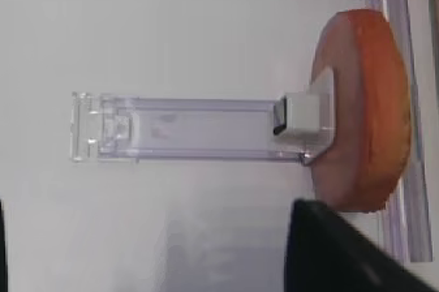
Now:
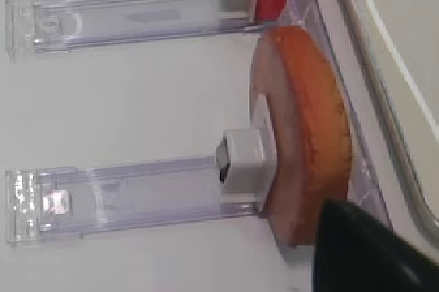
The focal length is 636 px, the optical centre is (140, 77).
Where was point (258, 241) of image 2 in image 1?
[299, 189]
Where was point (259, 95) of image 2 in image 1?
[327, 67]
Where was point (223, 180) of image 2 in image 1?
[276, 134]
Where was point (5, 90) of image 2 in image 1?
[76, 6]
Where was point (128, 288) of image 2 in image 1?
[174, 214]
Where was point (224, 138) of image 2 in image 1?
[284, 98]
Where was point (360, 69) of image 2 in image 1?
[431, 29]
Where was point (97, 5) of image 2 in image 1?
out of view
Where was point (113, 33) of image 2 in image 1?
out of view
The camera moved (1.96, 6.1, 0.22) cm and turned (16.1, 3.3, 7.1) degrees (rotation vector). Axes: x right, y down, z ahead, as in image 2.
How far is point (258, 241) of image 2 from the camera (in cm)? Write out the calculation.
In image 1: (299, 189)
Lens distortion: small
With the camera's turn undone = (299, 189) rotated by (-16.1, -3.3, -7.1) degrees = (298, 364)
Disparity in y = 364 - 241 = 123 px
Pixels from centre = 364 - 77 = 287 px
Depth = (focal length * move down - pixels from centre * move ahead) / disparity = (636 * 6.1 - 287 * 0.22) / 123 = (3879.6 - 63.14) / 123 = 3816.46 / 123 = 31.0 cm
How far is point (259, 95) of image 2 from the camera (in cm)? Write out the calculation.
In image 1: (327, 67)
Lens distortion: small
With the camera's turn undone = (327, 67) rotated by (-16.1, -3.3, -7.1) degrees = (301, 226)
Disparity in y = 226 - 95 = 131 px
Pixels from centre = 226 - 77 = 149 px
Depth = (focal length * move down - pixels from centre * move ahead) / disparity = (636 * 6.1 - 149 * 0.22) / 131 = (3879.6 - 32.78) / 131 = 3846.82 / 131 = 29.4 cm
